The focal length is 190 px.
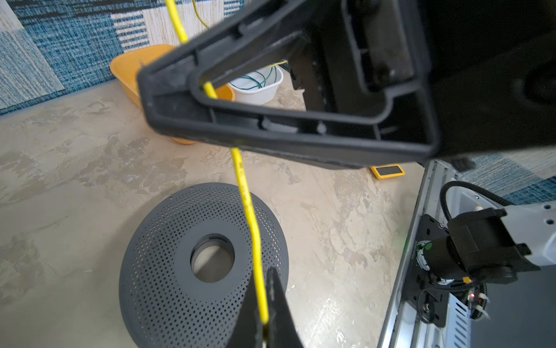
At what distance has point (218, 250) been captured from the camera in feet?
1.022

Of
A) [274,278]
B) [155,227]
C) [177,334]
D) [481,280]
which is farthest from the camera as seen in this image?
[481,280]

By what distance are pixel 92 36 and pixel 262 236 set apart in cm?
53.2

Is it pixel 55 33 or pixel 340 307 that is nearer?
pixel 340 307

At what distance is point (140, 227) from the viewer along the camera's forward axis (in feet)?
0.802

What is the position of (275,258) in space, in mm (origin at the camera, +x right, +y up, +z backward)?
(12, -112, -259)

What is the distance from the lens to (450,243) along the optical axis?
32.6 centimetres

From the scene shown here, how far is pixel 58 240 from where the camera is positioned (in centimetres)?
27.5

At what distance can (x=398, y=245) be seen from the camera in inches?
15.39

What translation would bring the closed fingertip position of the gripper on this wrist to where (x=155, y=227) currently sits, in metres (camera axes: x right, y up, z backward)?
(-0.141, -0.020, -0.154)

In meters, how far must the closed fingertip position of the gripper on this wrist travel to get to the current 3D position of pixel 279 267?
0.175

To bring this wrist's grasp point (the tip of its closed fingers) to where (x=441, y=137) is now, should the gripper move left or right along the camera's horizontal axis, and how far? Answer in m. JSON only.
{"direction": "right", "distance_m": 0.049}

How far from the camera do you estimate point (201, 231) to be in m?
0.259

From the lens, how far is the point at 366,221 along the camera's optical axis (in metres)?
0.404

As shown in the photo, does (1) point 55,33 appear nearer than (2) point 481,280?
No

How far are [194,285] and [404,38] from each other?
0.265 meters

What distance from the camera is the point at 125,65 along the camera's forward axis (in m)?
0.420

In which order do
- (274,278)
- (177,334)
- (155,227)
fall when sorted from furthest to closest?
(155,227)
(177,334)
(274,278)

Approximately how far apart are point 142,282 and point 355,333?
30.6cm

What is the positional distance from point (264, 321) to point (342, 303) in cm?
31.6

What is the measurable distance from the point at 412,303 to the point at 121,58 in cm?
70.6

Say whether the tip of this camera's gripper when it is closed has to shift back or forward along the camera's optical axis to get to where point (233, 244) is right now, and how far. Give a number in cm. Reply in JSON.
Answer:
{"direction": "forward", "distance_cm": 16.5}

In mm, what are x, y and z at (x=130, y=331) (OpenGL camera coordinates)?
(-135, -152, -193)

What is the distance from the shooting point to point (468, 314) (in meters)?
0.348

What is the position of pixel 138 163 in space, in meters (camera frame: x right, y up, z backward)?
(-0.239, 0.007, -0.363)

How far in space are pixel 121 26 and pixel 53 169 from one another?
331mm

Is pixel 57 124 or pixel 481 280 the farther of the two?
pixel 57 124
